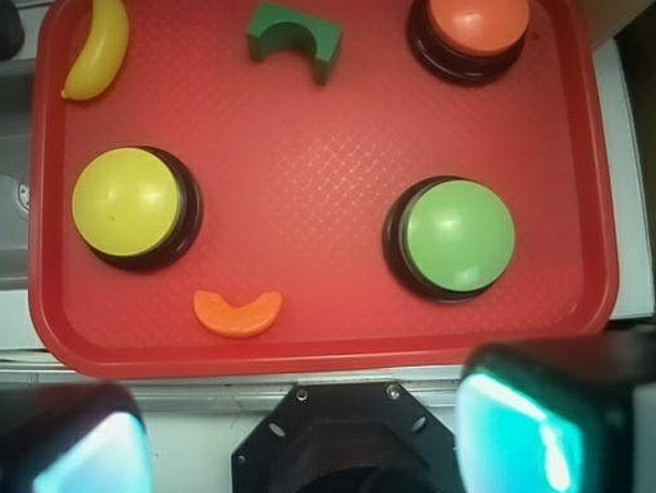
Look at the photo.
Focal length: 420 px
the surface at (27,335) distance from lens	0.31 m
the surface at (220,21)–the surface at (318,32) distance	0.09 m
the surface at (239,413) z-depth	0.31 m
